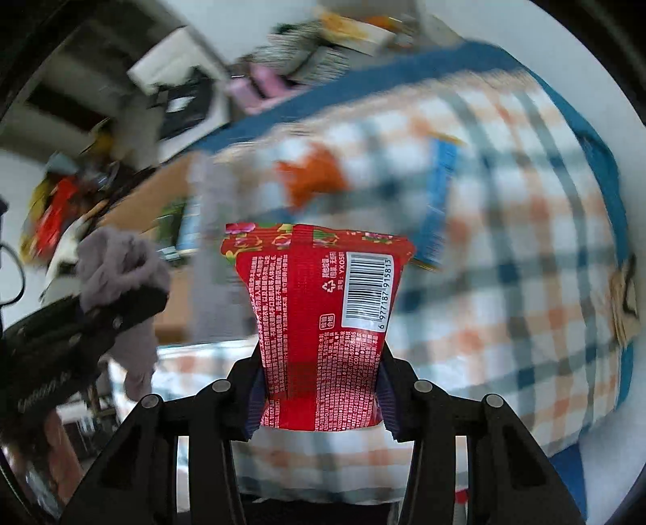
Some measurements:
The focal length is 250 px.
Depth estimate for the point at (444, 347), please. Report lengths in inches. ~10.8 in
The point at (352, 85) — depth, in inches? ~13.6 in
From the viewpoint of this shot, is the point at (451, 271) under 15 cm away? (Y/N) N
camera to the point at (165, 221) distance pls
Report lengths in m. ~0.367 m
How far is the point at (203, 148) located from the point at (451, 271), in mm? ~515 mm
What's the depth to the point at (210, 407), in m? ~0.061 m
